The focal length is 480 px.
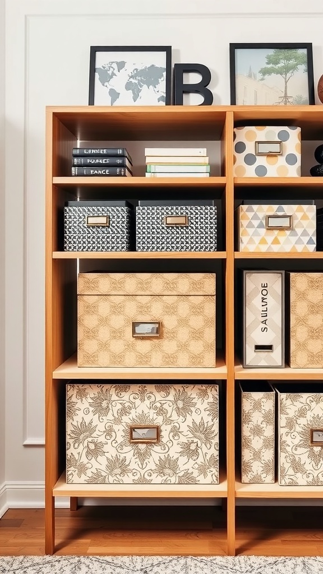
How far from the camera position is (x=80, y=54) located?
2.08 m

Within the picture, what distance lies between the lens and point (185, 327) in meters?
1.71

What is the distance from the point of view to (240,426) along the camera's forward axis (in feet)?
5.89

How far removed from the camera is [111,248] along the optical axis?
5.64 ft

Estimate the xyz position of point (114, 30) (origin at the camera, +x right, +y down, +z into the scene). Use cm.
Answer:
(-21, -112, 208)

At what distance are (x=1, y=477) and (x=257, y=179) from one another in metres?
1.64

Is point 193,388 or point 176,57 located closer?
point 193,388

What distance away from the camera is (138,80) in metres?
2.03

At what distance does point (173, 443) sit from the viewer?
172cm

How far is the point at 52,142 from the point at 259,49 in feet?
3.33

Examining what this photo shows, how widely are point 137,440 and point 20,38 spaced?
1759mm

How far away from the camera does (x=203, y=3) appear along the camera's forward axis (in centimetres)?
207

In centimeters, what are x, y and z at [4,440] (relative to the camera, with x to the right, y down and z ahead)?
(-70, 68, 211)

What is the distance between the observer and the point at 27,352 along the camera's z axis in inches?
83.4

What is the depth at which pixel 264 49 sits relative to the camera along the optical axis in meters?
2.04

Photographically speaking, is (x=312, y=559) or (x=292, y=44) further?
(x=292, y=44)

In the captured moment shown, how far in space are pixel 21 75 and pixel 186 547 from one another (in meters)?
2.04

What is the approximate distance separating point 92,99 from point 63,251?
74 centimetres

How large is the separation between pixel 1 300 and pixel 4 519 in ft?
3.02

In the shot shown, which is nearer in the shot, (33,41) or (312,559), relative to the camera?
(312,559)

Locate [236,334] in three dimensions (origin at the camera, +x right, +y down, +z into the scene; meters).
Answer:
(0.31, 0.20, 1.98)
